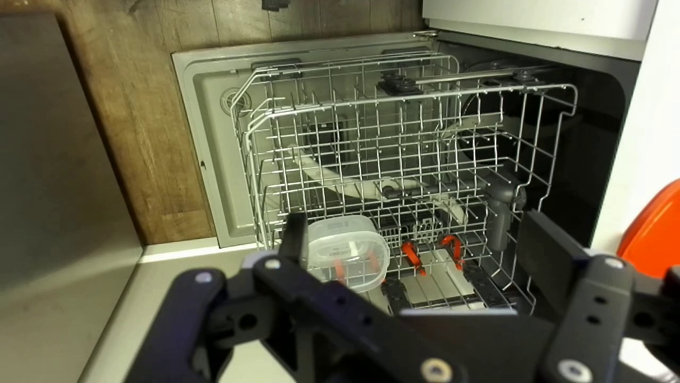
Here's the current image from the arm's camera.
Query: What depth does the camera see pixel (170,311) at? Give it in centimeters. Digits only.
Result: 9.4
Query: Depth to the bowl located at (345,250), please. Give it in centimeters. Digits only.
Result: 77.7
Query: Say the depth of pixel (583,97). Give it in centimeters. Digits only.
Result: 60.7
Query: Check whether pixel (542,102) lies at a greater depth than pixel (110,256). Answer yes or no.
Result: No
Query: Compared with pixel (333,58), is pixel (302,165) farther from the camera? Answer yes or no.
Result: No
